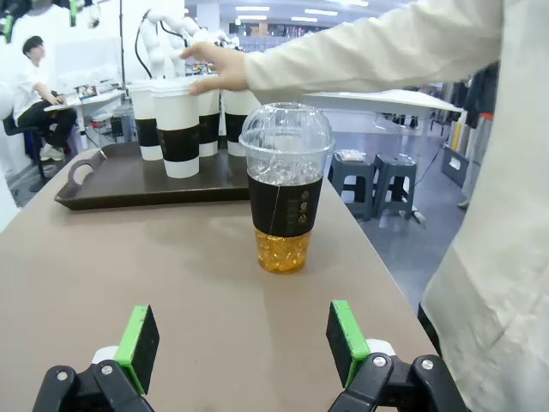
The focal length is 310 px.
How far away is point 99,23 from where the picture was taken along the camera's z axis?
1898mm

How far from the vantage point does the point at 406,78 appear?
13.67 inches

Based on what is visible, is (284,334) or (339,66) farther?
(339,66)

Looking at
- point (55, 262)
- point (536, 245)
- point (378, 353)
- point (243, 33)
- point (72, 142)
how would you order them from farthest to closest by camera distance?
point (243, 33)
point (72, 142)
point (55, 262)
point (536, 245)
point (378, 353)

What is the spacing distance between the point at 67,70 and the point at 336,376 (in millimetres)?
2455

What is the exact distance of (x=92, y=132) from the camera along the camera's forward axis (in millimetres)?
2238

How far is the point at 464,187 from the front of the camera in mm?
2572

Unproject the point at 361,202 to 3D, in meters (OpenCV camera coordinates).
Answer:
(0.621, -0.072, 2.165)

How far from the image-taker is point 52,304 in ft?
0.905

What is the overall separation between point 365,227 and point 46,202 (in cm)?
195.7

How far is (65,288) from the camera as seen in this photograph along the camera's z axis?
300mm

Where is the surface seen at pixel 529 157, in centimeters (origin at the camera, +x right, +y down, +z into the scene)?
(22.8, -5.0, 20.7)

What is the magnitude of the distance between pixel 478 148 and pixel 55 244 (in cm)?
293.6

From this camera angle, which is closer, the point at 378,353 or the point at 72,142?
the point at 378,353

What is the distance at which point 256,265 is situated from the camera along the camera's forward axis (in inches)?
14.01

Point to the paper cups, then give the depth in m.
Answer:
(181,129), 0.494 m

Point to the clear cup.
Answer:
(285, 138)

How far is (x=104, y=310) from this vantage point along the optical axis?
11.02 inches

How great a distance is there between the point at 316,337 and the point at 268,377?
0.199 ft
